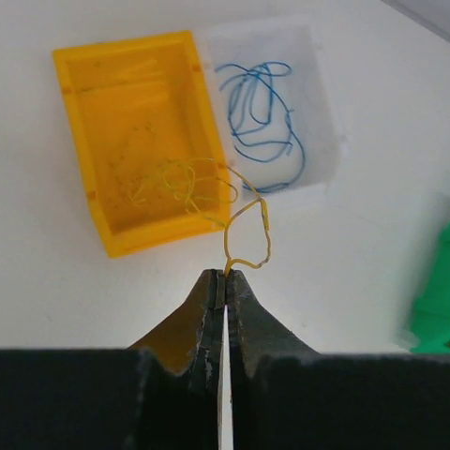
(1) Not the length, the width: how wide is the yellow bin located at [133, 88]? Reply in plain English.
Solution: The real width of the yellow bin located at [133, 88] is roughly 0.119 metres.
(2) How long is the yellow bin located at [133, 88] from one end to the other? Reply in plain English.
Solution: At full length, the yellow bin located at [133, 88] measures close to 0.179 metres.
